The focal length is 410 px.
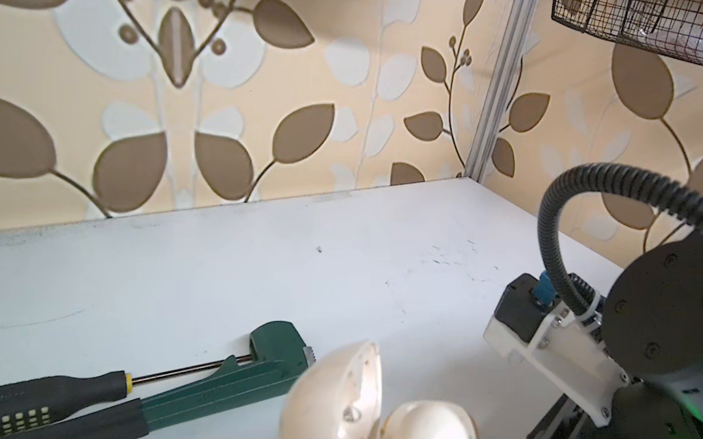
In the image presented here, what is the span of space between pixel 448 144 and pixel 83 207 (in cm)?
59.5

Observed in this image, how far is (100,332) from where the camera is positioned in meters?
0.361

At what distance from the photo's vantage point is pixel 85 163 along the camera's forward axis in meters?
0.502

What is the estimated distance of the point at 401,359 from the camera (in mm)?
369

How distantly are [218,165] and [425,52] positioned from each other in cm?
37.3

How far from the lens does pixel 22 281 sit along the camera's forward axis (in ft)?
1.314

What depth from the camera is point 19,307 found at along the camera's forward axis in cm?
37.5

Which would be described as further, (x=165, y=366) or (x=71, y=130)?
(x=71, y=130)

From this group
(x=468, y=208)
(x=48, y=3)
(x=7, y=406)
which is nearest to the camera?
(x=7, y=406)

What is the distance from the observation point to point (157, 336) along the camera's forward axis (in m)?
0.363

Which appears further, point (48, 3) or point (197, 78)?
point (197, 78)

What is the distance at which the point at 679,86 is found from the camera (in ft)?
1.890

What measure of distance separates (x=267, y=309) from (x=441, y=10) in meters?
0.537

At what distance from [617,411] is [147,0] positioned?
53.7cm

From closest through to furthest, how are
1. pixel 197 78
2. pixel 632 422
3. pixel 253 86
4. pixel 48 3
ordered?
1. pixel 632 422
2. pixel 48 3
3. pixel 197 78
4. pixel 253 86

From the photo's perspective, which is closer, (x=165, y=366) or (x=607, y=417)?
(x=607, y=417)

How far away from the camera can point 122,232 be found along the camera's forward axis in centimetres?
48.5

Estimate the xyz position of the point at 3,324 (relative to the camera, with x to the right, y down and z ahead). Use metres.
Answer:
(-0.255, 0.077, 0.357)

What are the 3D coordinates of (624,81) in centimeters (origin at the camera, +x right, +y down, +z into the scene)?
(46.8, -22.2, 64.3)

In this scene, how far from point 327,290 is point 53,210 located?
303 millimetres

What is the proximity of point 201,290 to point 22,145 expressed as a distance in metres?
0.219

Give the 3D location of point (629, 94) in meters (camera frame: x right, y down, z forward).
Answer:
(0.475, -0.201, 0.638)

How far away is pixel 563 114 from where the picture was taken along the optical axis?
73.8cm
